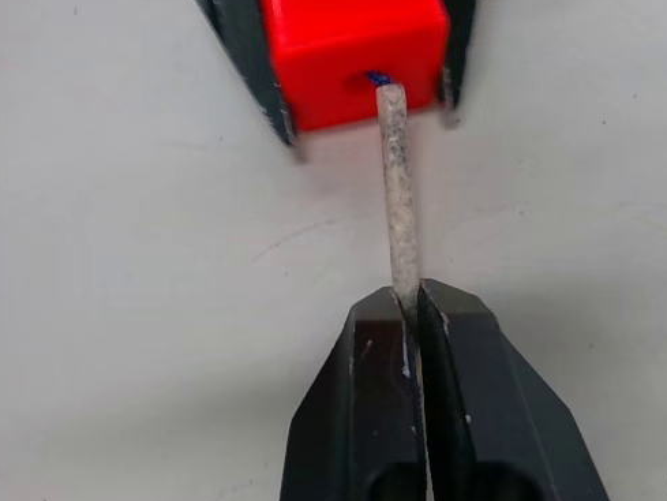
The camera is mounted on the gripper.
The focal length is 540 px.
1. What's the z-distance of the surface at (426,22) from the camera (inches)?
3.5
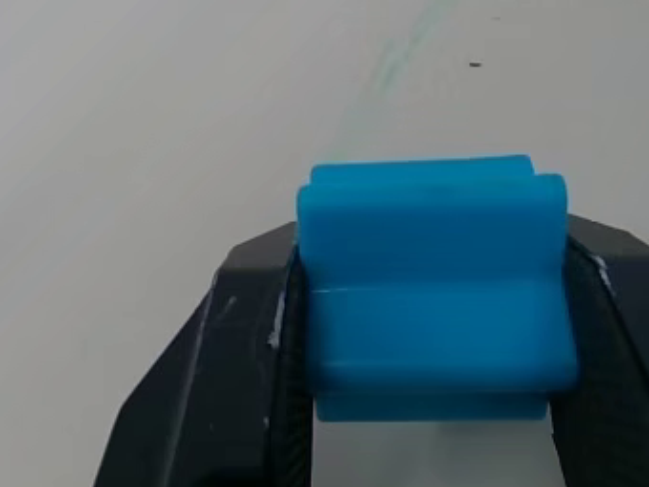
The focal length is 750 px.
2. What's the z-distance of the surface at (439,73) from the camera (inches)?
6.5
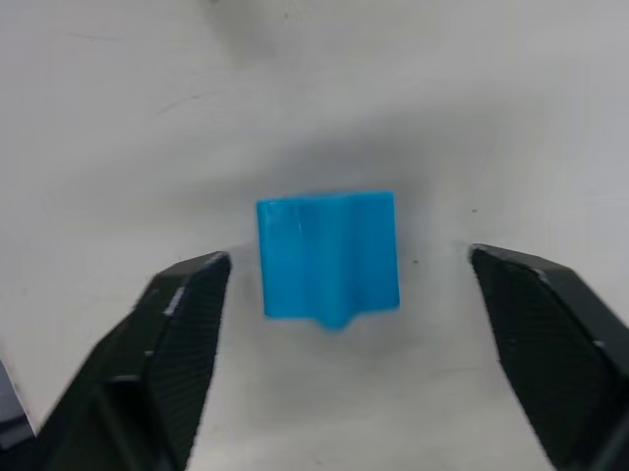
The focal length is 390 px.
3. What's the z-distance of the surface at (311,249) from the camera (inches)?
3.5
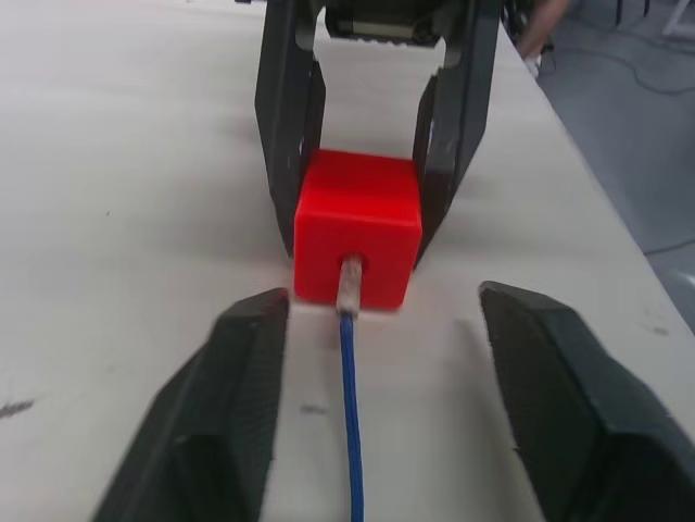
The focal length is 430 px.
4. What's the z-distance of the surface at (446,199) from the camera (inches)?
4.1
